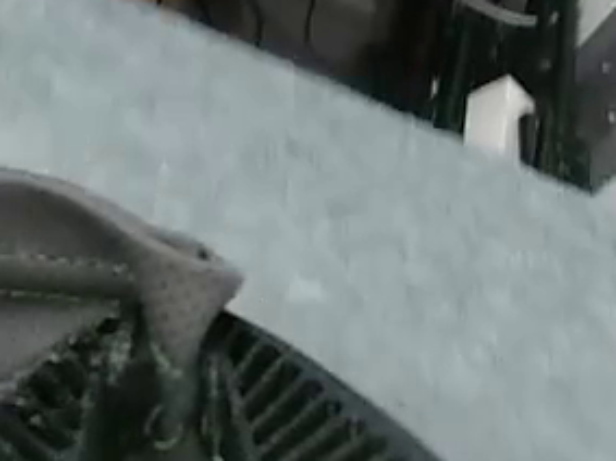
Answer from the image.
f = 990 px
Operator: Depth to the surface at (x=155, y=31), please. (Unit: centimetres) A rough figure will do. Reply in plain English.
Robot: The surface at (x=155, y=31) sits about 41 cm away.
Operator: Find the distance between the surface at (x=597, y=364) and the surface at (x=201, y=90). (Unit: centimetres) A rough figure will do. Reply in plain English.
Robot: Just about 19 cm.
Operator: Quick one: depth of the surface at (x=227, y=242)? (Unit: centimetres) A rough figure will do. Reply in plain English.
Robot: It's roughly 36 cm from the lens.
Operator: Find which of the surface at (x=362, y=44) and the surface at (x=251, y=170) lies farther from the camera. Reply in plain English.
Robot: The surface at (x=362, y=44) sits farther back.
